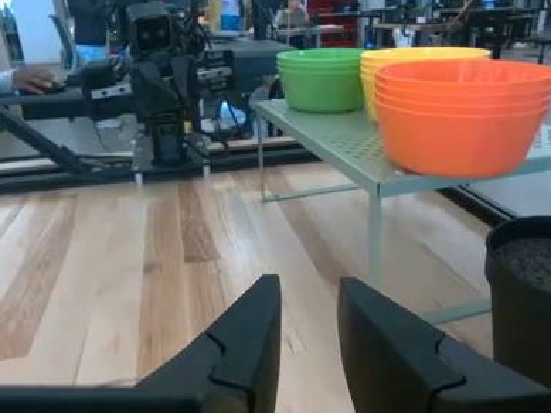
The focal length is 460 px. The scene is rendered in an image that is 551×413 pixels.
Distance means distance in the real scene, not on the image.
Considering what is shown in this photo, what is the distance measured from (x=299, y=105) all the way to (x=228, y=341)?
1.547 feet

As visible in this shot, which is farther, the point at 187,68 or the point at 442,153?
the point at 187,68

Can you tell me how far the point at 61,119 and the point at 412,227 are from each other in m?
1.010

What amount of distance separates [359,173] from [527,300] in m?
0.133

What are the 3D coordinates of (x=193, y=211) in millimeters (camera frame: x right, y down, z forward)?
(-109, 7, 610)

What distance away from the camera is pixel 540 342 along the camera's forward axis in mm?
268

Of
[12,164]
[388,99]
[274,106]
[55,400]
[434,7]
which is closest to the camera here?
[55,400]

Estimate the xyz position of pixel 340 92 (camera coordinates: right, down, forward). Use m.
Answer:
(0.070, -0.122, 0.498)

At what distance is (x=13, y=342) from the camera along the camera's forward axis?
37.3 cm

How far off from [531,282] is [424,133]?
4.58 inches

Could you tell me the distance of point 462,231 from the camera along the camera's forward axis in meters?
0.534

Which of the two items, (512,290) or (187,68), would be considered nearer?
(512,290)

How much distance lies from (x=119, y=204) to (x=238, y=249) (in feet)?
0.749

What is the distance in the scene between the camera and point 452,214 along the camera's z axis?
579 mm

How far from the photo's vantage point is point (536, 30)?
477.0 cm

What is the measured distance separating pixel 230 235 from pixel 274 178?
7.57 inches

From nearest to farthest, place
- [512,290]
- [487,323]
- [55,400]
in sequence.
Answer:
[55,400], [512,290], [487,323]

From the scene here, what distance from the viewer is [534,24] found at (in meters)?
4.671

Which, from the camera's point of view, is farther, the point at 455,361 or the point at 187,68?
the point at 187,68

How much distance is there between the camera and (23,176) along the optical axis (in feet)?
2.396

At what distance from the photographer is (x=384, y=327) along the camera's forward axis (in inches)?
3.04

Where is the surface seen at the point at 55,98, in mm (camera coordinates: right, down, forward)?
(-576, -284, 1196)

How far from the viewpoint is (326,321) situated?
1.276 feet
